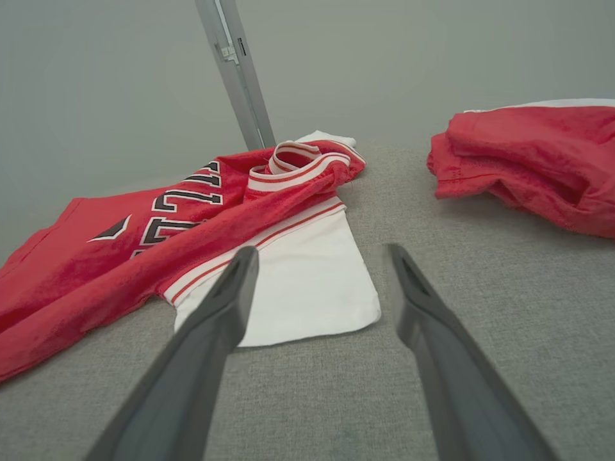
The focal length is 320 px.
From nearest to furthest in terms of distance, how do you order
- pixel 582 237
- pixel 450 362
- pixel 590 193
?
pixel 450 362
pixel 590 193
pixel 582 237

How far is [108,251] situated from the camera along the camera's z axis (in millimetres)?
263

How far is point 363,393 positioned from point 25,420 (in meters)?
0.219

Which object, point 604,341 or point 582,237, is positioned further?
point 582,237

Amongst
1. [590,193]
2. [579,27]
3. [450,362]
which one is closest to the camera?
[450,362]

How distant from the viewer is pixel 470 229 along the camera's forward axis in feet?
0.790

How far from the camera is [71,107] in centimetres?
74.6

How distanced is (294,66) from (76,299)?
63.2 cm

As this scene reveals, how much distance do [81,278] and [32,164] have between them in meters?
0.841

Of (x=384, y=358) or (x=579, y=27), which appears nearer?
(x=384, y=358)

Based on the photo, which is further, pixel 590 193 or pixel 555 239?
pixel 555 239

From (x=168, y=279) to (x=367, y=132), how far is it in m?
0.639

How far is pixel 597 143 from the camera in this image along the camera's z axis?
25.8cm

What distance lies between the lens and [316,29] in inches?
25.35

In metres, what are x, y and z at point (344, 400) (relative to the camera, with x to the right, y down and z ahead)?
(0.020, 0.090, 0.167)

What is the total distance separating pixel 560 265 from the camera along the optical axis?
201 mm

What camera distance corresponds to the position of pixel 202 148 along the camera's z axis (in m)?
0.796

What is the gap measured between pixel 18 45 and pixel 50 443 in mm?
872

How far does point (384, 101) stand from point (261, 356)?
67.5cm

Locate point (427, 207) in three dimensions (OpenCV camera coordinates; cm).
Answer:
(10.3, -1.9, 27.1)

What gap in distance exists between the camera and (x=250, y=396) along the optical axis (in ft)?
0.584

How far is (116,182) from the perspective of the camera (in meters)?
0.861

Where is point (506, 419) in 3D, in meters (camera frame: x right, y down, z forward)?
(0.036, 0.034, 0.056)
